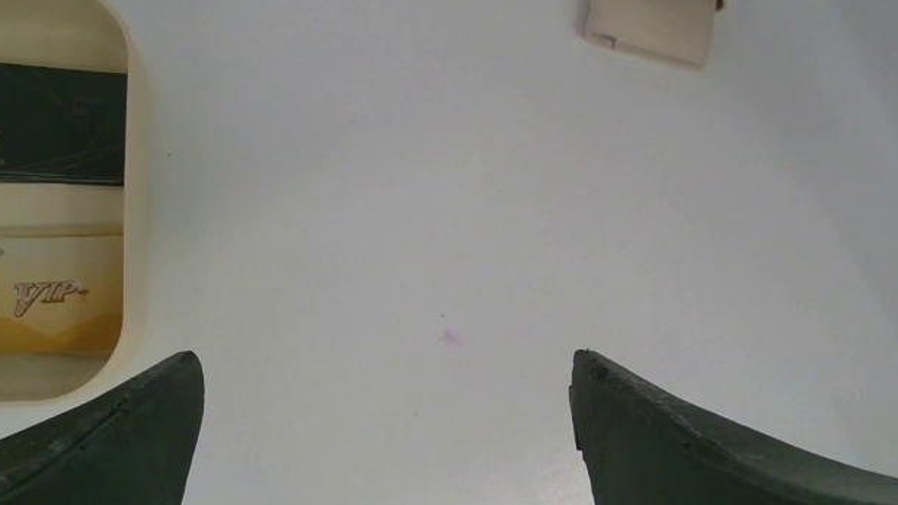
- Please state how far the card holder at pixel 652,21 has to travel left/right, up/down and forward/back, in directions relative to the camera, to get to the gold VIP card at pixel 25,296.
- 32.8 cm to the left; 16.2 cm down; 7.2 cm back
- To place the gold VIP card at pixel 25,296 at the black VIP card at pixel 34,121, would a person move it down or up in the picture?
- Up
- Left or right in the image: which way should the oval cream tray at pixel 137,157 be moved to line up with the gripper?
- Right
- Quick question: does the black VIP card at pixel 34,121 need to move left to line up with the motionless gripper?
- No
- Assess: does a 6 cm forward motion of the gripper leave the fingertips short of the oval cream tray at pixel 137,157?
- Yes
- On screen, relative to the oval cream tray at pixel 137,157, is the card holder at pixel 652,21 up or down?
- Up
